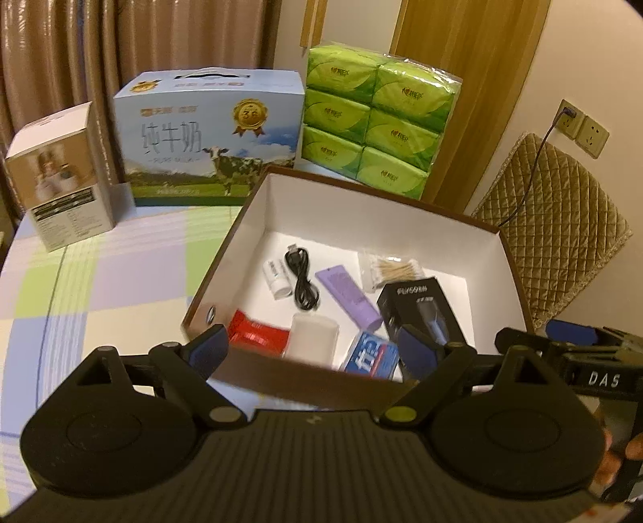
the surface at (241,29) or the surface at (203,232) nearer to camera The surface at (203,232).
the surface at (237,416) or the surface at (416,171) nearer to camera The surface at (237,416).
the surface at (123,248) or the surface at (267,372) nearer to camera The surface at (267,372).
